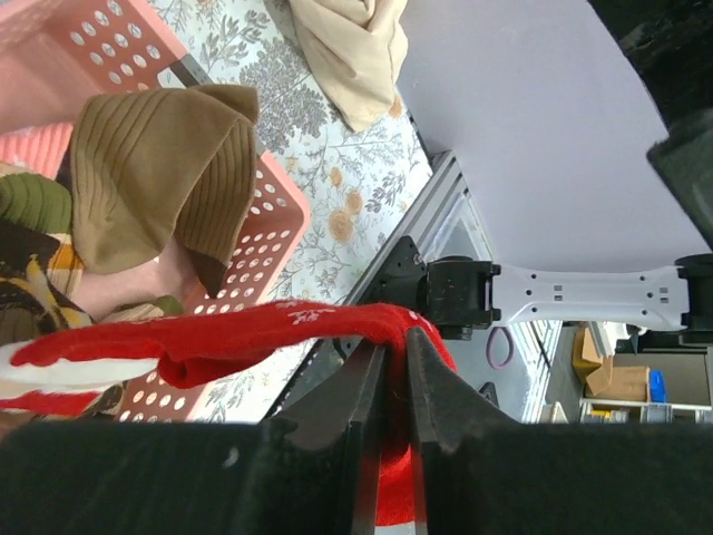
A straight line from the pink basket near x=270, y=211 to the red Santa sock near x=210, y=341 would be twenty-seven centimetres long.
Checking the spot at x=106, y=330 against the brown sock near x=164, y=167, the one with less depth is the spot at x=106, y=330.
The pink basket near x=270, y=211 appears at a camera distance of forty centimetres.
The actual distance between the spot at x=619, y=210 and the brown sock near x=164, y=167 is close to sixty-seven centimetres.
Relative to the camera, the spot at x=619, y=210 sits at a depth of seventy-two centimetres.
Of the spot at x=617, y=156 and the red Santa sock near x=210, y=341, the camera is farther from the spot at x=617, y=156.
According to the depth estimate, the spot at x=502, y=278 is forty-nine centimetres from the camera.
